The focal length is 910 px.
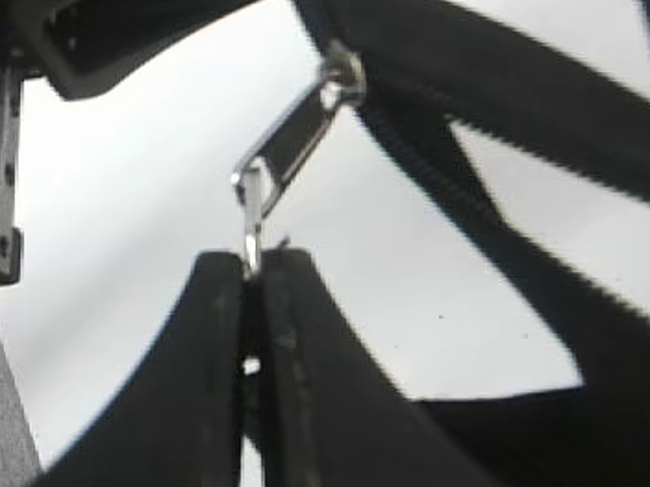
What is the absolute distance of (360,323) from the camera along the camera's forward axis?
37.0cm

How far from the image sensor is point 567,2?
1.185ft

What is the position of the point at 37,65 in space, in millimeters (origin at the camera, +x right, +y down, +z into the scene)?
(-69, -42, 211)

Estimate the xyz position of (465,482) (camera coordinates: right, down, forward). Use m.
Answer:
(0.011, 0.018, 0.074)

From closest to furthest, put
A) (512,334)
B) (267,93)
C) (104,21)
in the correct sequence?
1. (104,21)
2. (512,334)
3. (267,93)

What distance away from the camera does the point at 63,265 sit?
0.494 meters

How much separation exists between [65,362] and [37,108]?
0.181 meters

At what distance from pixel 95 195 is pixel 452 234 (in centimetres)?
22.7

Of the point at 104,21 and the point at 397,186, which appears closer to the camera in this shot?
the point at 104,21

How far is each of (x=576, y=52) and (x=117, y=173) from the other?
25.7cm

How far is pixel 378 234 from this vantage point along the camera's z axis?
0.378 meters

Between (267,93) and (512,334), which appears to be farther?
(267,93)

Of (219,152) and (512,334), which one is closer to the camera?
(512,334)

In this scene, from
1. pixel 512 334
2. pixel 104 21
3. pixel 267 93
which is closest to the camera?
pixel 104 21

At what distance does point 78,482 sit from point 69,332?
418 mm

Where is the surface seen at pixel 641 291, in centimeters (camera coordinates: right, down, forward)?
(10.3, 1.5, 31.0)

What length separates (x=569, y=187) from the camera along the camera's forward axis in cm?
33.5

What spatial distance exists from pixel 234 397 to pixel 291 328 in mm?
12

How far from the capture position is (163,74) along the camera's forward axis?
1.634 ft

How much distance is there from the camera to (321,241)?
0.395 m

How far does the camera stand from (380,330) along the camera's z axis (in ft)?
1.194

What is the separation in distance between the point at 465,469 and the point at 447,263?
28.1cm

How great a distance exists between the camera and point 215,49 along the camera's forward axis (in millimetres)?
478
